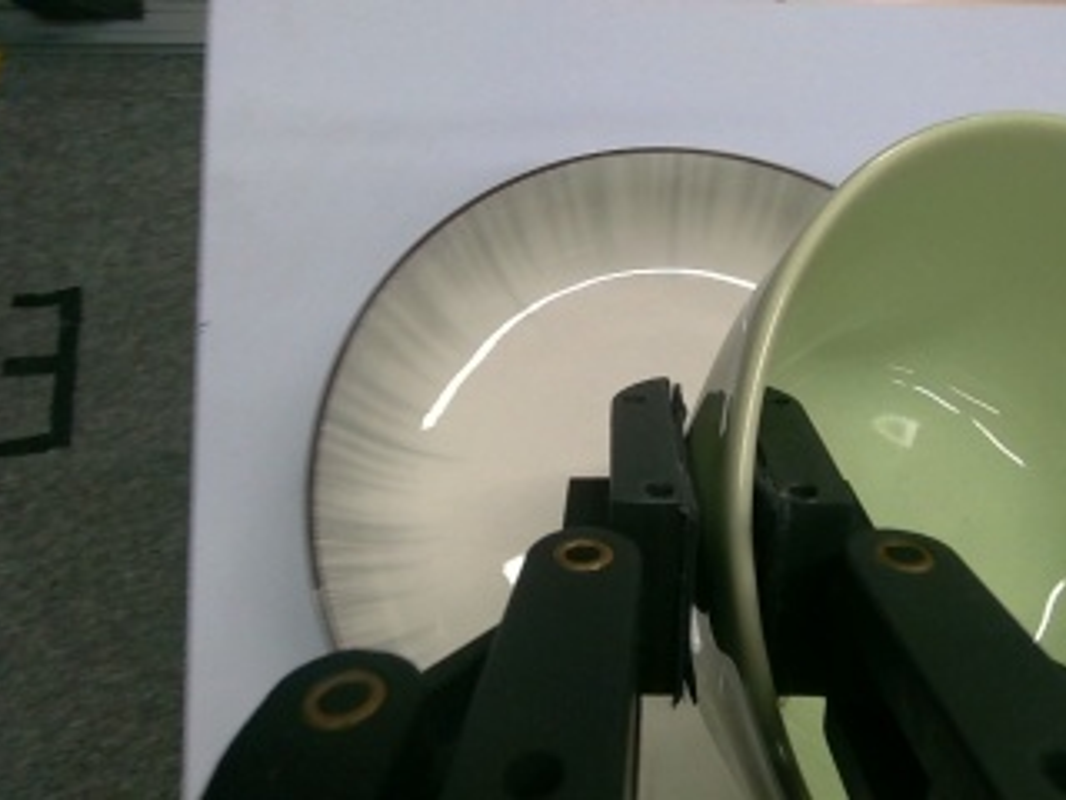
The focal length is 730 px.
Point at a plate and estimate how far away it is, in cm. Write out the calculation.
Pixel: (571, 291)
Opposite edges: (320, 591), (698, 151)
Size in the image = sqrt((698 - 320)^2 + (591 - 151)^2) = 580 px
Real size ≈ 14.6 cm
Distance from the camera = focal length * real size / size in the image = 730 * 14.6 / 580 = 18.4 cm
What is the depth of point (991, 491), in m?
0.153
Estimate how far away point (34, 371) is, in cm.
79.6
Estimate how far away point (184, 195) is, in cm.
90.9
